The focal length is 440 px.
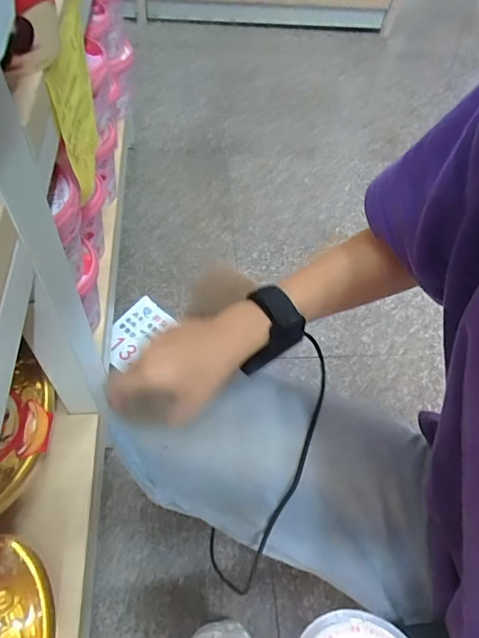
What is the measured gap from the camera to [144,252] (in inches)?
39.49

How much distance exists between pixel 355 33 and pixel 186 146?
98.4 centimetres

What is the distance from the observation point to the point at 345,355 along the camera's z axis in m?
0.875

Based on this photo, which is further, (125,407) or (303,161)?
(303,161)

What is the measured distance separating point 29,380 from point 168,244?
0.576 metres

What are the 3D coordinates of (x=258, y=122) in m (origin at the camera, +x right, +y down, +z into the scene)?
(0.057, -0.592, 1.316)

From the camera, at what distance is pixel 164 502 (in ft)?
1.626

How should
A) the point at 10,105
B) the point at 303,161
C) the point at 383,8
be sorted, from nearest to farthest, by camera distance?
1. the point at 10,105
2. the point at 303,161
3. the point at 383,8

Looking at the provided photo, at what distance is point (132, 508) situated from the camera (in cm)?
67.2

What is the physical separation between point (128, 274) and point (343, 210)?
57.0 cm

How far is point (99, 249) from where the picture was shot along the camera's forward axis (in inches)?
28.29

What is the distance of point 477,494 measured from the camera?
0.778 feet

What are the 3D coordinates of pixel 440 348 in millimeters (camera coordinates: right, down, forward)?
(411, 61, 908)

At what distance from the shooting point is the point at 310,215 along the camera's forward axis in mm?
1104

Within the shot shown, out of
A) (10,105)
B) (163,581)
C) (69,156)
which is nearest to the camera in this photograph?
(10,105)

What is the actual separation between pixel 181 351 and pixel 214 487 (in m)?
0.163

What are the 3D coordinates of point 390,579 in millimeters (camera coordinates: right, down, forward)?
(138, 239, 404)

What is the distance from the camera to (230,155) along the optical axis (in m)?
1.231

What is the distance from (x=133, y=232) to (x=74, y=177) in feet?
1.908

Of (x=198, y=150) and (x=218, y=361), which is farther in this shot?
(x=198, y=150)

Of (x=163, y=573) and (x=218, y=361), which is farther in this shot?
(x=163, y=573)

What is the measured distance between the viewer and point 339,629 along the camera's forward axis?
22.8 centimetres
